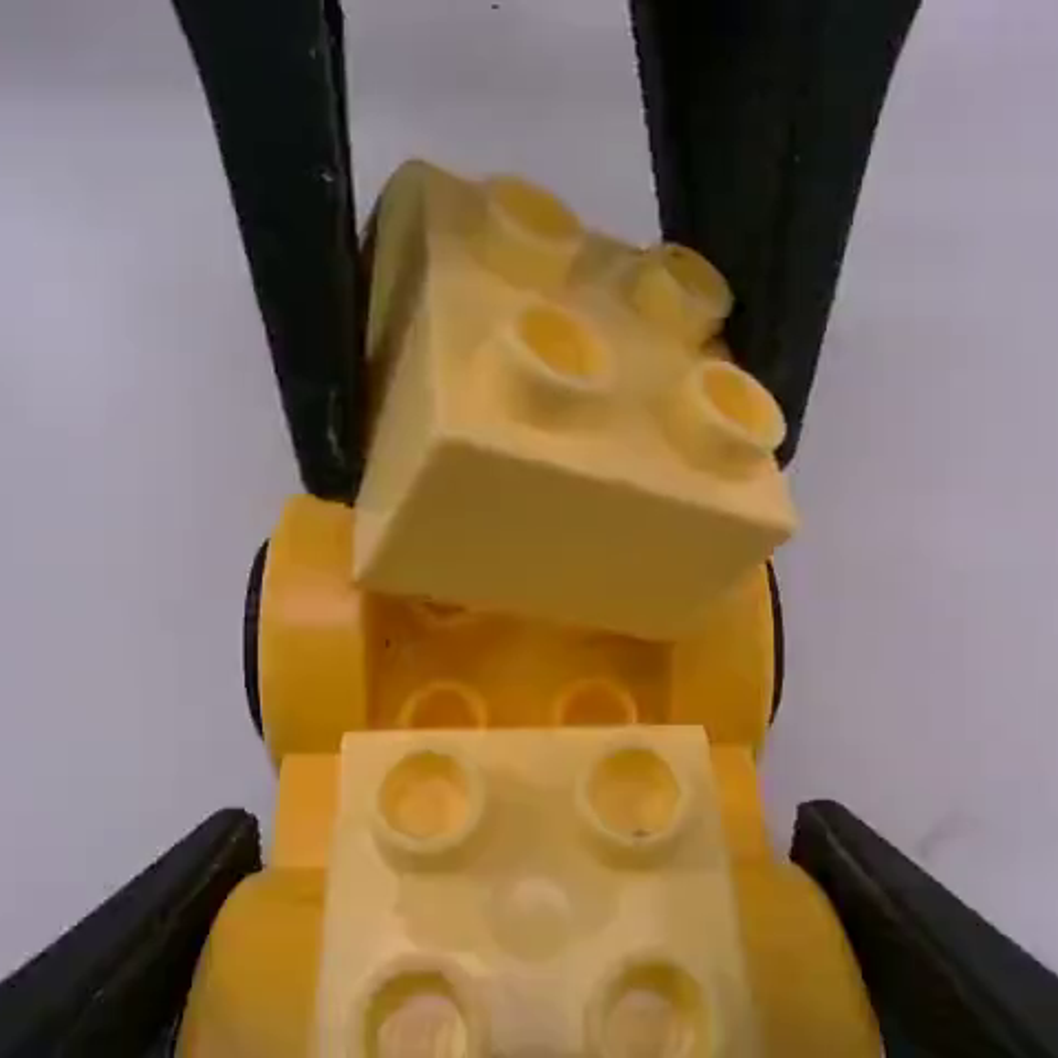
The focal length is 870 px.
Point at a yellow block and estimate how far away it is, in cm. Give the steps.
Location: (571, 536)
Endpoints: (380, 377), (781, 437)
Apparent size = √((781 − 380)² + (437 − 377)²) = 405 px
True size ≈ 3.4 cm
Distance = focal length × true size / apparent size = 870 × 3.4 / 405 = 7.3 cm
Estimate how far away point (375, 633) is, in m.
0.092
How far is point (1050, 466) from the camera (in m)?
0.151
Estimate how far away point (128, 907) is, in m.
0.070
